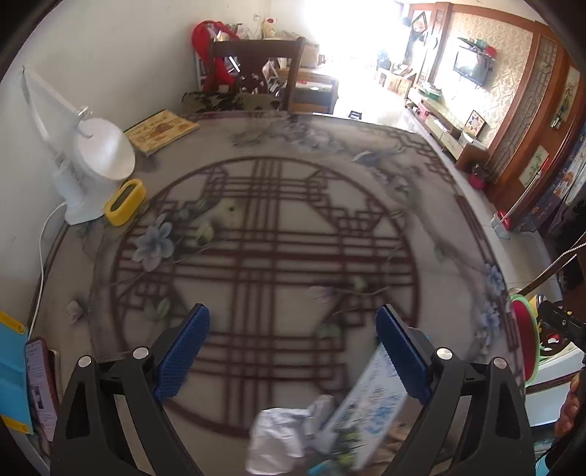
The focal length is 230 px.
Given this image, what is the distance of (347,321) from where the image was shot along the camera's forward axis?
9.45 inches

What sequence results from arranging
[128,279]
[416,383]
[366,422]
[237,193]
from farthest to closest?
1. [237,193]
2. [128,279]
3. [366,422]
4. [416,383]

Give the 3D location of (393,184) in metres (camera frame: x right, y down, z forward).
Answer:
(0.191, -0.118, 0.387)

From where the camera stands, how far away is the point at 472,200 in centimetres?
166.8

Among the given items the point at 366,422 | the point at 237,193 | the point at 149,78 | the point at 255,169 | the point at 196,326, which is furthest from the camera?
the point at 149,78

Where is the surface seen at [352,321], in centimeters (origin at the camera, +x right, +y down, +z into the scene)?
(6.8, 8.5, 24.0)

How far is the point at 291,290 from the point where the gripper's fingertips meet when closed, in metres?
0.128

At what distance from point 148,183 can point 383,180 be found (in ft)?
1.450

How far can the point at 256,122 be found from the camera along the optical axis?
19.06 inches

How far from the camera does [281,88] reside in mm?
1645

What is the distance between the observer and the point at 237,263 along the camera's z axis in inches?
10.66

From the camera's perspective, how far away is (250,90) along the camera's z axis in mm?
779

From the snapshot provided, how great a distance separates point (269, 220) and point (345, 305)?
0.155 m

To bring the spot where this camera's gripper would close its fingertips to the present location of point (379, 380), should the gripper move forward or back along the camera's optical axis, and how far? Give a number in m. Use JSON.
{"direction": "forward", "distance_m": 0.024}

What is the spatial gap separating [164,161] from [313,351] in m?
0.435

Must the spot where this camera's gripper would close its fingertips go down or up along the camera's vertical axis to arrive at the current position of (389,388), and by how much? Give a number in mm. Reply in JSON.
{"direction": "down", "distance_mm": 84}

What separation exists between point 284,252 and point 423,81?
4.238 meters

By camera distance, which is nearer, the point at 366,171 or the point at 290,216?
the point at 290,216

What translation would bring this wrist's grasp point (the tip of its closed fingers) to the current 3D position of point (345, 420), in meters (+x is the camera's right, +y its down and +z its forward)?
(0.041, 0.101, 0.003)

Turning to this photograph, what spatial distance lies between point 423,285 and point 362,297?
3.91 inches

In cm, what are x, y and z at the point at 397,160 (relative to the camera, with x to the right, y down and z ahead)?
(23.6, -19.5, 44.3)

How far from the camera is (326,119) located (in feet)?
1.716

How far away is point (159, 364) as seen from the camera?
0.061 m

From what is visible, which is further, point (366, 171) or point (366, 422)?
point (366, 171)

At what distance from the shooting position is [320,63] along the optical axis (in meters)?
2.666

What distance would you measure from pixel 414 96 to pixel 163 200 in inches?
155.86

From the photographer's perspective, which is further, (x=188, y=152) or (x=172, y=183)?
(x=188, y=152)
